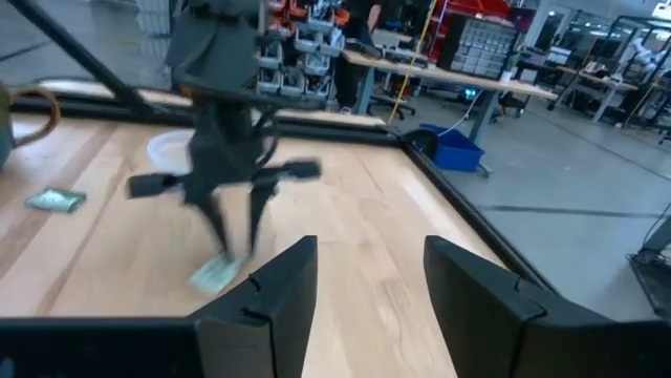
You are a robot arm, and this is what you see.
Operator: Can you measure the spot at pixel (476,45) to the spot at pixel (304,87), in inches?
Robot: I'd say 49.7 inches.
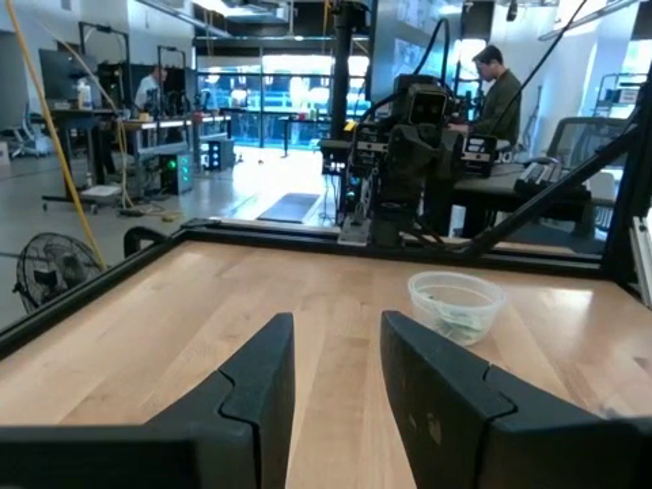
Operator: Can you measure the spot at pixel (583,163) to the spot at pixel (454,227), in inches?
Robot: I'd say 20.7 inches.
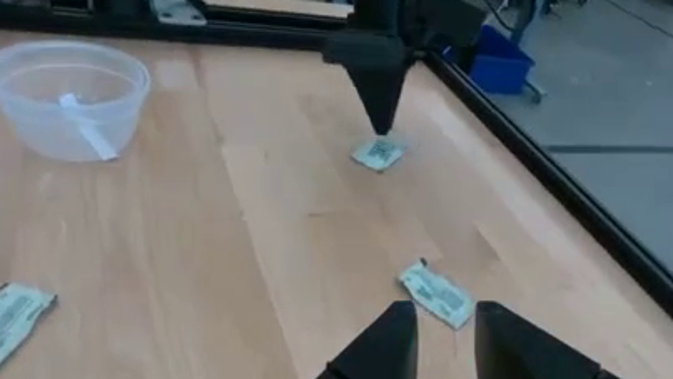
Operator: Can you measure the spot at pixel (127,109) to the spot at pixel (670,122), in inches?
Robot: I'd say 133.1 inches.
